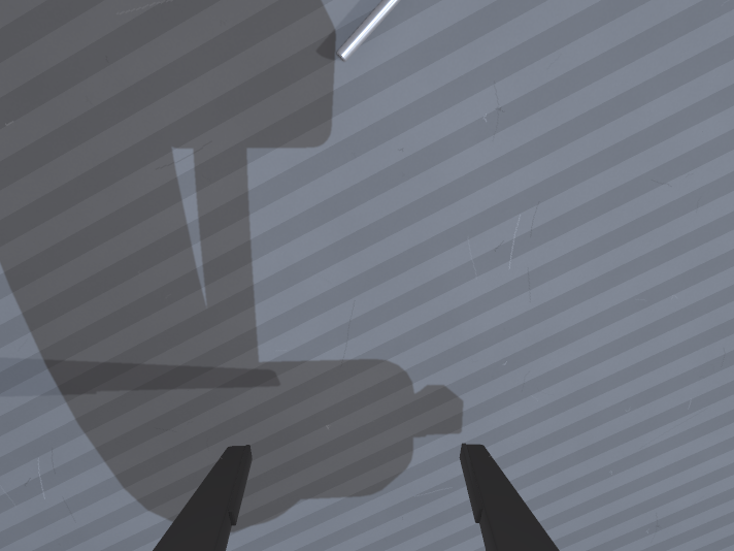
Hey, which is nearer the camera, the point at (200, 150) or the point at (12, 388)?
point at (200, 150)

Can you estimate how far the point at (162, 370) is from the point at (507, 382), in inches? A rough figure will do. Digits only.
5

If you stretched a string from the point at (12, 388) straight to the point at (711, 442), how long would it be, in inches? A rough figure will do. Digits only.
11

